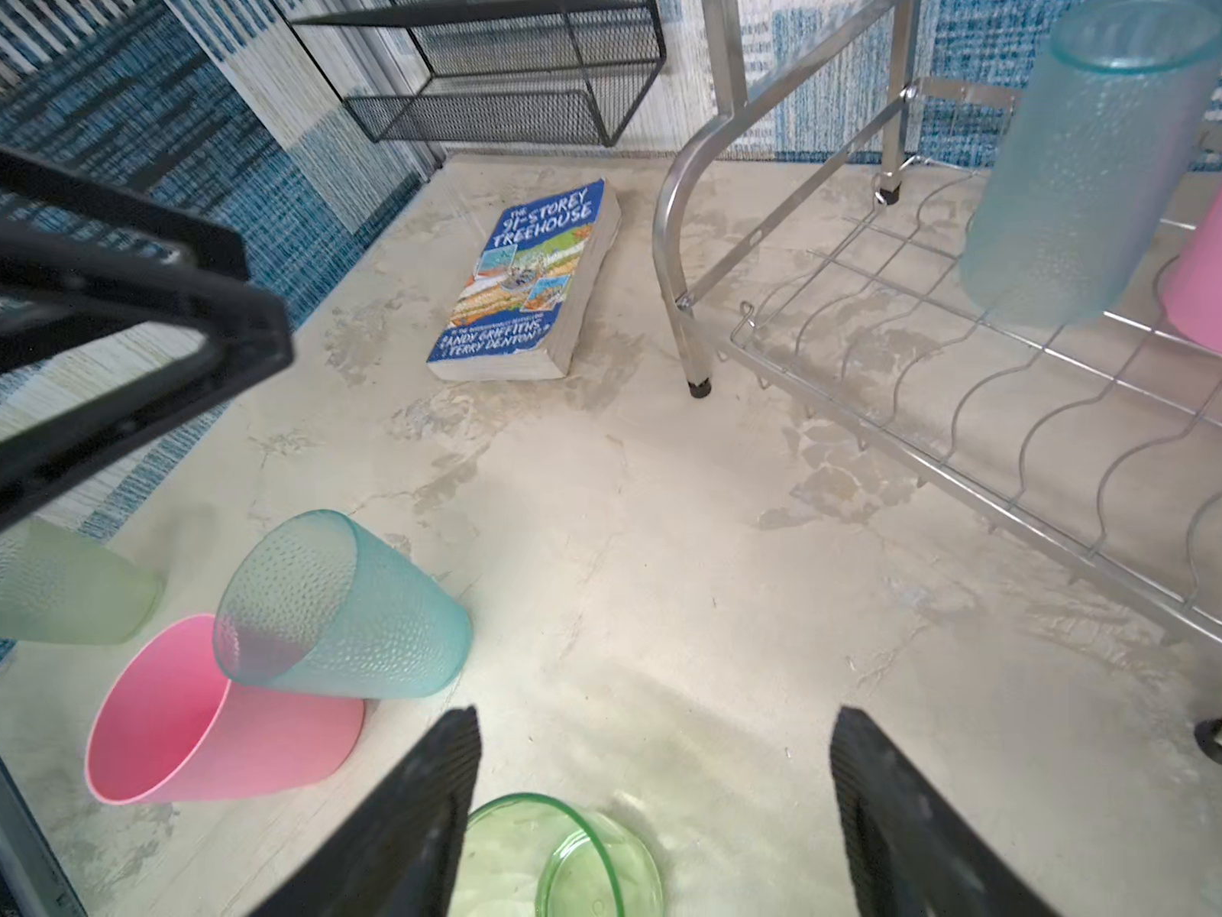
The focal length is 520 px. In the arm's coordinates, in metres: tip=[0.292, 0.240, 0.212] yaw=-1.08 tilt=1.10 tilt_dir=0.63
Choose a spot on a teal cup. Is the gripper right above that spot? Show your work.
Teal cup: pixel (334, 619)
Going straight down, the gripper lands at: (760, 804)
Gap right in the picture ≈ -0.166 m
Gap up in the picture ≈ 0.064 m
Picture right, in the arm's axes = (cos(yaw), sin(yaw)) = (cos(-1.08), sin(-1.08)) = (0.471, -0.882)
Picture up, in the arm's axes = (-sin(yaw), cos(yaw)) = (0.882, 0.471)
Move = gap right × picture right + gap up × picture up = -0.166 × (0.471, -0.882) + 0.064 × (0.882, 0.471) = (-0.022, 0.177) m
Target = tip + move = (0.292, 0.240) + (-0.022, 0.177) = (0.270, 0.417) m
Length of the move = √((-0.022)² + 0.177²) = 0.178 m
Lined up (within 0.02 m)? 0.178 ≥ 0.02, so no
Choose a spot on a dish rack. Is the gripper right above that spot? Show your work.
Dish rack: pixel (1194, 444)
Going straight down, the gripper lands at: (760, 804)
Gap right in the picture ≈ 0.252 m
Gap up in the picture ≈ 0.147 m
Picture right, in the arm's axes = (cos(yaw), sin(yaw)) = (cos(-1.08), sin(-1.08)) = (0.471, -0.882)
Picture up, in the arm's axes = (-sin(yaw), cos(yaw)) = (0.882, 0.471)
Move = gap right × picture right + gap up × picture up = 0.252 × (0.471, -0.882) + 0.147 × (0.882, 0.471) = (0.248, -0.153) m
Target = tip + move = (0.292, 0.240) + (0.248, -0.153) = (0.540, 0.087) m
Length of the move = √(0.248² + (-0.153)²) = 0.291 m
Lined up (within 0.02 m)? 0.291 ≥ 0.02, so no
